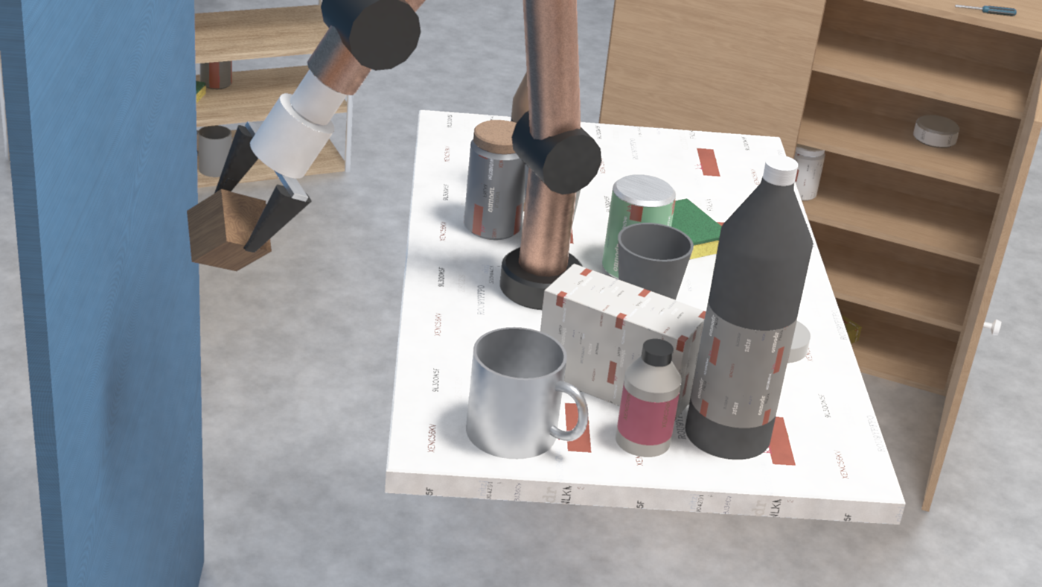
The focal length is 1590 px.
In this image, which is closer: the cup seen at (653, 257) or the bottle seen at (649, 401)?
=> The bottle is nearer the lens.
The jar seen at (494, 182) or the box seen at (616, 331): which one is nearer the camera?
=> Pretty sure it's the box.
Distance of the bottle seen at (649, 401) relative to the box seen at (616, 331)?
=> Somewhere around 0.10 meters.
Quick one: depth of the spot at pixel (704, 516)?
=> It's roughly 2.86 meters from the lens.
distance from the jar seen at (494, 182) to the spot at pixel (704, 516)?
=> Straight line: 1.18 meters.
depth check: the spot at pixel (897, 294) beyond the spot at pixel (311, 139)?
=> Yes
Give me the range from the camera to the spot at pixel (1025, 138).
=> Approximately 2.68 meters.
